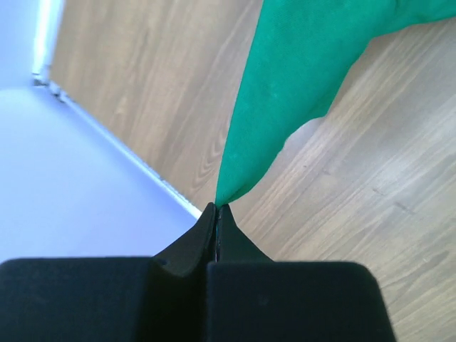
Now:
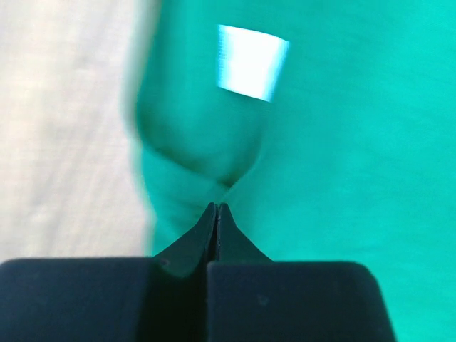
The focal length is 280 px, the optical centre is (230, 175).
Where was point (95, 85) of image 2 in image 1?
out of view
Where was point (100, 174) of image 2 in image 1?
out of view
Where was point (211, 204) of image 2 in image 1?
on the gripper
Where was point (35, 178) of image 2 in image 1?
out of view
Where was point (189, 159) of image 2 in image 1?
out of view
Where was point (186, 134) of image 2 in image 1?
out of view
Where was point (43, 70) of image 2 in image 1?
out of view
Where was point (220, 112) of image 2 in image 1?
out of view
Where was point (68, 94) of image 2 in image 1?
out of view
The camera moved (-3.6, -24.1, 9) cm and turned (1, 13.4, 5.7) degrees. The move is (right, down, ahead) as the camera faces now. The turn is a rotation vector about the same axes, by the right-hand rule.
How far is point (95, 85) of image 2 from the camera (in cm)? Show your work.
Match in image 1: out of view, so can't triangulate
Depth by eye ≈ 17.8 cm
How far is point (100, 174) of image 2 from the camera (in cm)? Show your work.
Match in image 1: out of view, so can't triangulate
Depth by eye ≈ 20.0 cm
